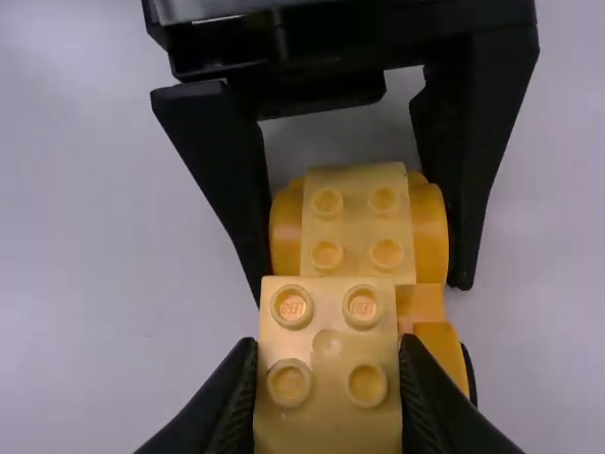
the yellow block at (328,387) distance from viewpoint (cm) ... 8.3
